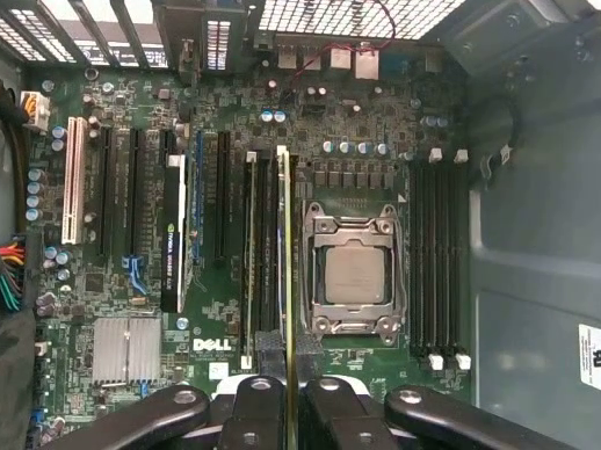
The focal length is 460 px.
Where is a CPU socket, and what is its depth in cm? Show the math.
Position in the image: (353, 275)
Opposite edges: (351, 334), (356, 217)
Size in pixels = √((356 − 351)² + (334 − 217)²) = 117 px
Real size ≈ 8.3 cm
Distance from the camera = focal length × real size / size in pixels = 460 × 8.3 / 117 = 32.6 cm
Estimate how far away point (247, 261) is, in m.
0.326
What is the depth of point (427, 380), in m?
0.334
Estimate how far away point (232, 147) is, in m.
0.334
